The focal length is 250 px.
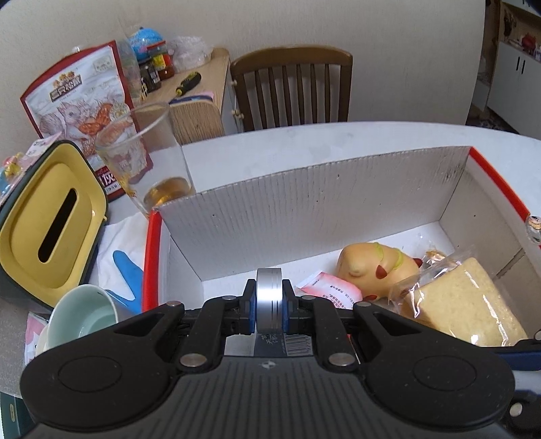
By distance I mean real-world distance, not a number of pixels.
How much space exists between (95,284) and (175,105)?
1.003 feet

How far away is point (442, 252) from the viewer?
224 millimetres

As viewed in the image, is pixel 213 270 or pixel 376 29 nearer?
pixel 213 270

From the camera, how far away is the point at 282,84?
87.9 cm

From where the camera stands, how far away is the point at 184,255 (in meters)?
0.20

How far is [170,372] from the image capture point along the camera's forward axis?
0.177ft

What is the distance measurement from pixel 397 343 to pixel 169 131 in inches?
8.20

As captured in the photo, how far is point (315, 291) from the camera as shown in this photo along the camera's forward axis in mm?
183

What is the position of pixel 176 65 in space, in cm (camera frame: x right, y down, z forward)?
(-30.6, -53.7, 68.8)

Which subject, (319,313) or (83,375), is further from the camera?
(319,313)

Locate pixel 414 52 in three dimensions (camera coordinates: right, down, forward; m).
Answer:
(0.655, -0.768, 0.789)

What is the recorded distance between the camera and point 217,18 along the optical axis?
0.68m

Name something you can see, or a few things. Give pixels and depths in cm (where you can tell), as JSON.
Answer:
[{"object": "wooden chair", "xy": [290, 88], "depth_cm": 89.7}, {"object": "yellow duck toy", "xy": [375, 266], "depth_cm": 17.9}, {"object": "yellow-lidded tissue holder", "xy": [47, 230]}, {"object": "silver disc", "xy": [268, 297], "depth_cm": 12.1}, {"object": "glass", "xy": [148, 158]}, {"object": "pink packet", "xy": [329, 292]}]

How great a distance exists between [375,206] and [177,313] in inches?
7.17

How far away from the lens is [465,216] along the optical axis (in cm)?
19.9

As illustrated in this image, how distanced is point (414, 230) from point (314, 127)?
9.64 inches

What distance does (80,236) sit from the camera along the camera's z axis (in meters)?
0.25

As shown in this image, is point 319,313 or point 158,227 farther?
point 158,227
